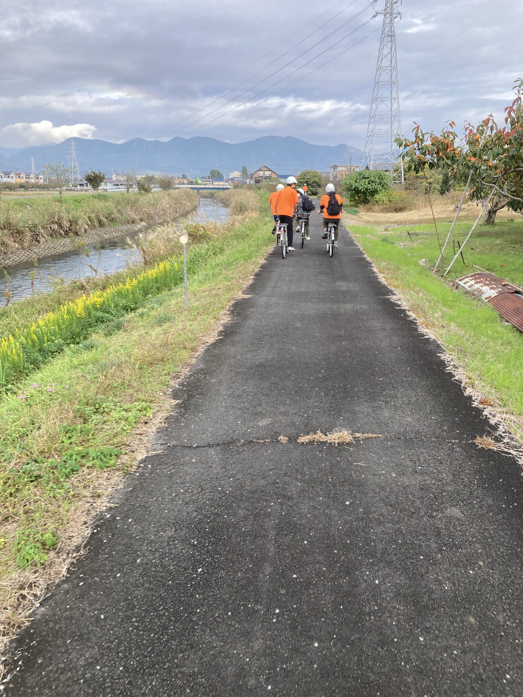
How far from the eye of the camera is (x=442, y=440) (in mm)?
4074

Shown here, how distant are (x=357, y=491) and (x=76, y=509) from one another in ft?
6.78

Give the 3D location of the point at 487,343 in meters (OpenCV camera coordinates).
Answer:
(3.37, -0.08, 6.62)

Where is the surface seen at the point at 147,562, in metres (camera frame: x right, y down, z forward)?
(-0.71, 1.33, 2.75)

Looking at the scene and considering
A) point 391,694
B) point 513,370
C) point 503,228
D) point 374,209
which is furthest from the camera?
point 374,209

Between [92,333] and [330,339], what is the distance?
4747 millimetres

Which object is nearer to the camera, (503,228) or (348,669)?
(348,669)

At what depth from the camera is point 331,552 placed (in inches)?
110

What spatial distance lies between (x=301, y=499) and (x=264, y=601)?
0.91 meters

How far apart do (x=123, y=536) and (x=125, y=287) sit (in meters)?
9.88

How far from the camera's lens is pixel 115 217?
117 ft

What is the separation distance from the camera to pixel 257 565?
2.70 meters

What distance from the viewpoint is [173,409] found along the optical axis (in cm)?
468

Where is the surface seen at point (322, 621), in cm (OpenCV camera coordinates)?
(32, 143, 233)

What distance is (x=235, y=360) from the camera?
237 inches

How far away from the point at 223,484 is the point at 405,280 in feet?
28.8

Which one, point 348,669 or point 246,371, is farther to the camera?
point 246,371

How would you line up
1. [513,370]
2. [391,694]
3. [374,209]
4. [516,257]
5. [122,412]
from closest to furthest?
[391,694]
[122,412]
[513,370]
[516,257]
[374,209]

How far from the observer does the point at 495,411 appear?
4559mm

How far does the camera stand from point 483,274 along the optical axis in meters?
10.8

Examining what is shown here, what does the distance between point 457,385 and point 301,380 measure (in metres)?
1.82

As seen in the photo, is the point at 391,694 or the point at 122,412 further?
the point at 122,412

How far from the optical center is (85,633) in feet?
7.56
